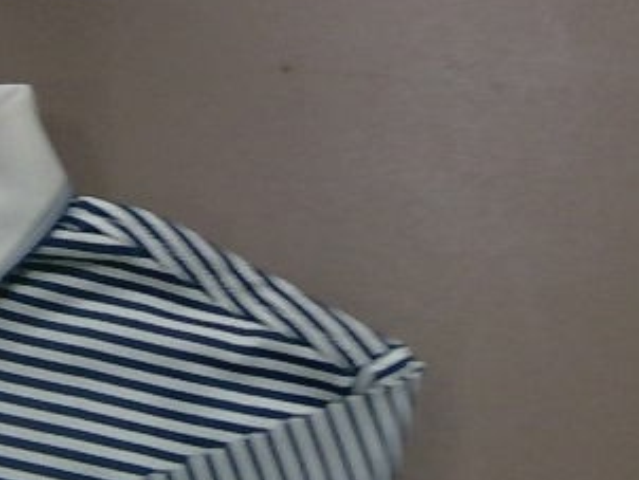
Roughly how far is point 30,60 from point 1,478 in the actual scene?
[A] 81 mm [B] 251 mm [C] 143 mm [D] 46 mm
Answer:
C
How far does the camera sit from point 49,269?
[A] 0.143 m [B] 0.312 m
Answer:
B
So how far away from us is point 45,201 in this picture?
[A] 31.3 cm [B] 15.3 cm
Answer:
A
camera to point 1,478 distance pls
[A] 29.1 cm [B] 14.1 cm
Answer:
A
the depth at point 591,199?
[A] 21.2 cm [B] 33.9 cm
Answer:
B
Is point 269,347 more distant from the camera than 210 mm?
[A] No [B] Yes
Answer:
B
